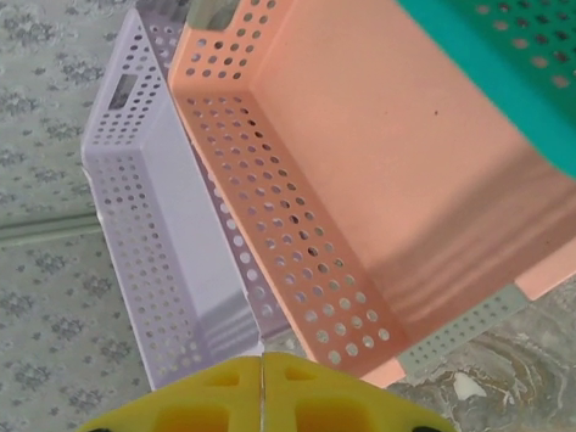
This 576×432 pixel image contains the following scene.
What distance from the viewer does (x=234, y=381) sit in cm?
8.0

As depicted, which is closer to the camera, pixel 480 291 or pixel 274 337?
pixel 480 291

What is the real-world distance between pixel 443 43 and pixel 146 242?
48.9 centimetres

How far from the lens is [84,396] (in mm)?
724

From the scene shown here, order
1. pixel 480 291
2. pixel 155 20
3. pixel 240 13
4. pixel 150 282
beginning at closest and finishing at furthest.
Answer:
1. pixel 480 291
2. pixel 240 13
3. pixel 155 20
4. pixel 150 282

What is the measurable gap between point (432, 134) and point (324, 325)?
0.469 feet

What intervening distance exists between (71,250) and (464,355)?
70.0 centimetres

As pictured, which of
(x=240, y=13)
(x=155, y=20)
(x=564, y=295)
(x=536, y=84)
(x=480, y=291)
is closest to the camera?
(x=536, y=84)

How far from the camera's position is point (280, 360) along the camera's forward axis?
8.7 centimetres

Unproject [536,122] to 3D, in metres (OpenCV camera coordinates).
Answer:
(0.083, -0.032, 0.163)

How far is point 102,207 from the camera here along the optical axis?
58.8cm

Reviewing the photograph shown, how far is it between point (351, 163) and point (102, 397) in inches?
23.60

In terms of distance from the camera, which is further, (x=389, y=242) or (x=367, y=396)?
(x=389, y=242)

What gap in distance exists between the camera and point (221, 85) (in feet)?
1.380

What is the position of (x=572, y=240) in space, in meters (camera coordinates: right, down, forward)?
(0.105, 0.009, 0.182)

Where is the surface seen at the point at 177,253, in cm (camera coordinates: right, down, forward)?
(-14.2, 4.8, 60.5)

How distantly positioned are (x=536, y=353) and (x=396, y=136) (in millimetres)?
156

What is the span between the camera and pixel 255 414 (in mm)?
68

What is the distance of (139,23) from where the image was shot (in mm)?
440

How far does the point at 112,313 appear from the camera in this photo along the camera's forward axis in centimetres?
80.4

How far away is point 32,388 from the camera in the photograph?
0.689 meters

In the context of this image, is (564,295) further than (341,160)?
No

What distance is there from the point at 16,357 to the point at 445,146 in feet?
2.270
